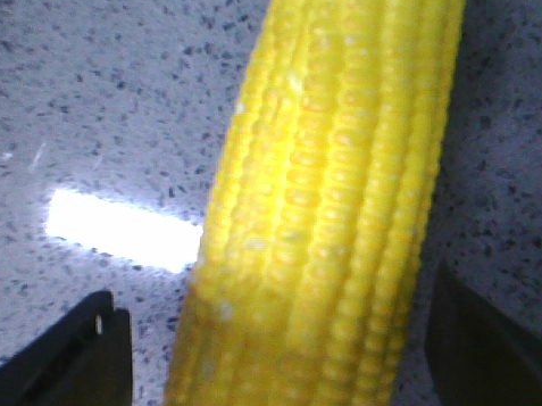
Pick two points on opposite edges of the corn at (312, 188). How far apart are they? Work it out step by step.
Real size ≈ 4.7 cm
Endpoints: (219, 169), (427, 212)
Size in pixels = √((427 − 219)² + (212 − 169)²) = 212 px
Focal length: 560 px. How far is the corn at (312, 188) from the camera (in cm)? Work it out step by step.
Depth = focal length × real size ÷ size in pixels = 560 × 4.7 ÷ 212 = 12.4 cm
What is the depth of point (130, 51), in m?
0.168
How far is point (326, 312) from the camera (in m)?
0.115
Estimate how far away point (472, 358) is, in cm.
9.4
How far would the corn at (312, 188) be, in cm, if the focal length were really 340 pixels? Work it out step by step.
Depth = focal length × real size ÷ size in pixels = 340 × 4.7 ÷ 212 = 7.5 cm
